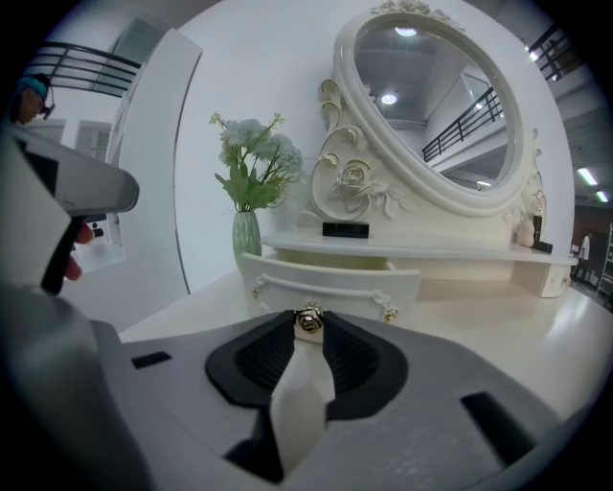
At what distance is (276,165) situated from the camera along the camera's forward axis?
0.739 ft

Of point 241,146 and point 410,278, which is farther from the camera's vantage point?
point 241,146

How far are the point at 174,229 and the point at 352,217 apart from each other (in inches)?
28.83

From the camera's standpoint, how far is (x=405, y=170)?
8.48 inches

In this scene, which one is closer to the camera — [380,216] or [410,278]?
[410,278]

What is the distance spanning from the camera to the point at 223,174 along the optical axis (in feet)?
1.27

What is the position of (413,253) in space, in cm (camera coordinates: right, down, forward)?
(11.3, 1.5, 13.6)

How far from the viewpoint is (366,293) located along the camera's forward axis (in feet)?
0.35

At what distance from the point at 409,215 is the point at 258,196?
28.1cm

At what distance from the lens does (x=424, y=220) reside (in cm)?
23.0

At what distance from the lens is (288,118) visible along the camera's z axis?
29.1 cm

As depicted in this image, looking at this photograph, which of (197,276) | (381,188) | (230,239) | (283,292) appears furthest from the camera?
(197,276)

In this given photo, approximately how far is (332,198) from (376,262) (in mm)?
162

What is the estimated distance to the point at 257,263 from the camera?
12.8cm

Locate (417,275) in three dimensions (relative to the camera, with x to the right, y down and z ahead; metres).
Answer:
(0.092, 0.030, 0.103)

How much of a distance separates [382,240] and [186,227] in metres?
0.69

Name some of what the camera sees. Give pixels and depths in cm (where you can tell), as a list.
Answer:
- gold knob (308, 317): 10.1 cm
- oval mirror (431, 106)
- black box (345, 229): 18.9 cm

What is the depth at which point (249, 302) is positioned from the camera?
0.14 meters
